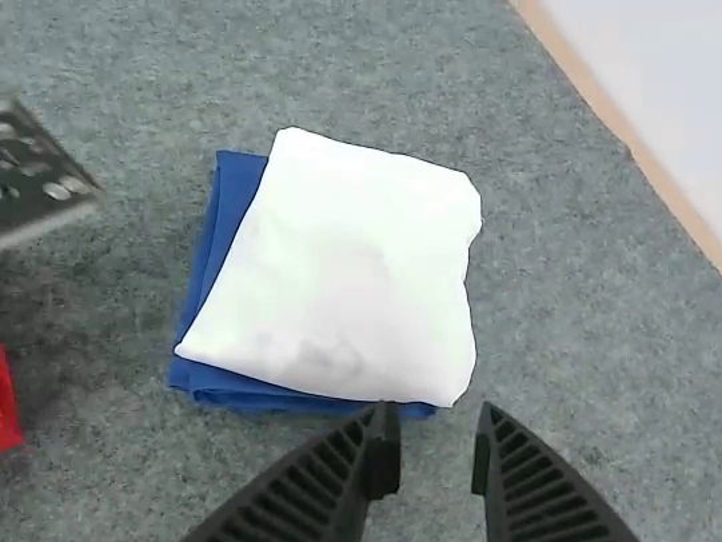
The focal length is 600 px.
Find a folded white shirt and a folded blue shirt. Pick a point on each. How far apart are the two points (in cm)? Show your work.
Folded white shirt: at (348, 281), depth ~ 29.7 cm
Folded blue shirt: at (230, 215), depth ~ 30.9 cm
Difference across the image ~ 7.1 cm
Depth difference = 30.9 - 29.7 = 1.2 cm
Straight-line distance = sqrt(difference across the image**2 + depth difference**2) = sqrt(7.1**2 + 1.2**2) = 7.2 cm
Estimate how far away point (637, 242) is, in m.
0.41
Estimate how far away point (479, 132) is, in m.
0.40
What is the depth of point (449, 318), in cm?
30.2
